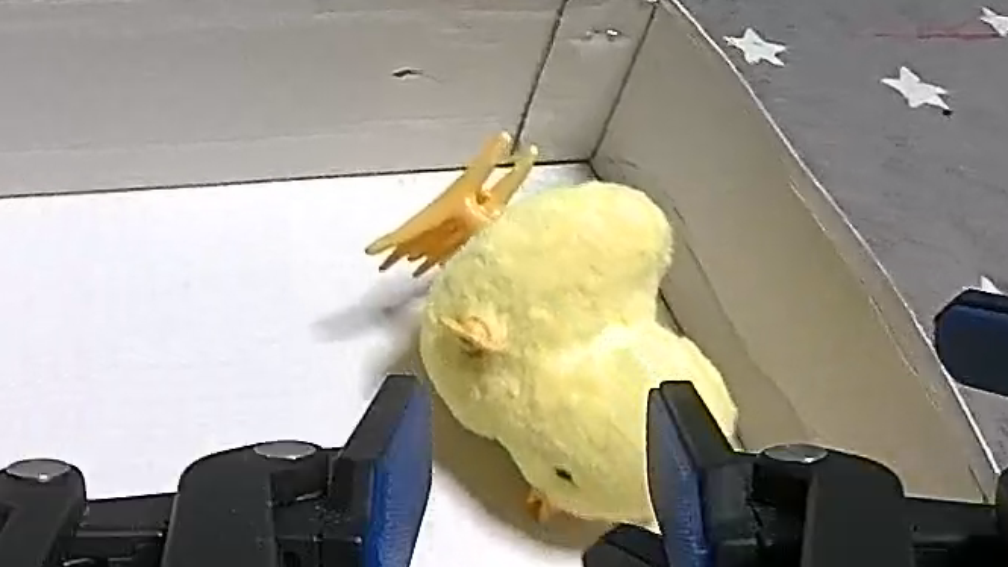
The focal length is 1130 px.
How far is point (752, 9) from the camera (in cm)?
46.8
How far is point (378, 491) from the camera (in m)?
0.112
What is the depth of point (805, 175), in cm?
28.1
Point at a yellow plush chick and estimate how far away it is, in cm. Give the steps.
Position in the image: (544, 341)
Opposite edges: (450, 408), (670, 329)
Apparent size = √((670 − 450)² + (408 − 329)²) = 234 px
True size ≈ 5.3 cm
Distance from the camera = focal length × true size / apparent size = 1130 × 5.3 / 234 = 25.6 cm
